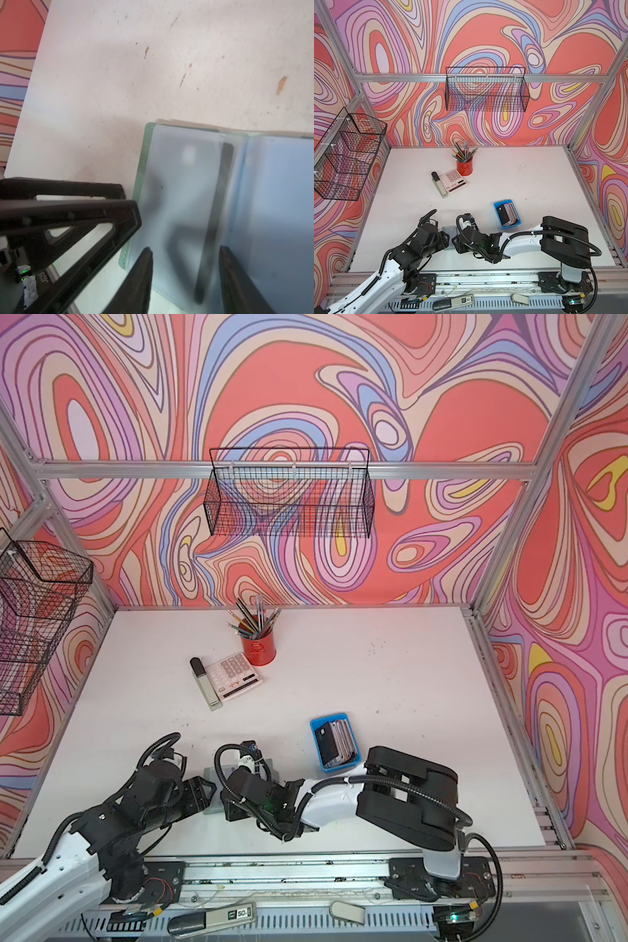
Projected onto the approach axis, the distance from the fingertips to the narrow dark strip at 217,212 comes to 0.5 in.
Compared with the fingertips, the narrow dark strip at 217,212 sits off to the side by 0.8 in to the right.
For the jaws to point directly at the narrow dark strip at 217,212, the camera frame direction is up.
